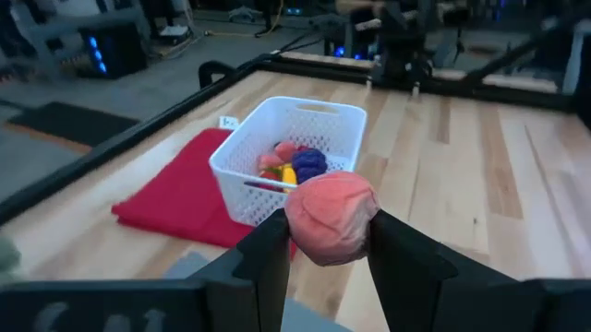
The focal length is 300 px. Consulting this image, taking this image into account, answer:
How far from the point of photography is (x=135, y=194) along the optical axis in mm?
417

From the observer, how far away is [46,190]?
40.8cm

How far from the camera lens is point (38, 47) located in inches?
118.20

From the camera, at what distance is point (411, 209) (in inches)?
15.80

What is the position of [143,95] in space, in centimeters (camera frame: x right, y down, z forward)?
(-153.6, -72.9, 293.8)

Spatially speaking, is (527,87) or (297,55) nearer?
(527,87)

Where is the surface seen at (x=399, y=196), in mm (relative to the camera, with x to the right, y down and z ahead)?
(142, 40, 422)

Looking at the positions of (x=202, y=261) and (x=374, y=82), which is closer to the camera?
(x=202, y=261)

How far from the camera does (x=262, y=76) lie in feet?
2.67

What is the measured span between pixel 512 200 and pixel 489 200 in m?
0.03

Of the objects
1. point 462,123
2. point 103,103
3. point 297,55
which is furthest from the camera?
point 103,103

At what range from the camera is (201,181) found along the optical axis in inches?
17.24

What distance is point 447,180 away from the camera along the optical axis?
1.491 ft

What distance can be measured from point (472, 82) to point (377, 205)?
2.414ft

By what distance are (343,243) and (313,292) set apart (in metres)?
0.24

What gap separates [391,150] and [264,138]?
22.2 cm

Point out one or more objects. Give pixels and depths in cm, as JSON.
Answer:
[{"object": "pink toy fruit", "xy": [330, 219], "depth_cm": 9.3}]

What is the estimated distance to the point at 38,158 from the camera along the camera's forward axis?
6.772 ft
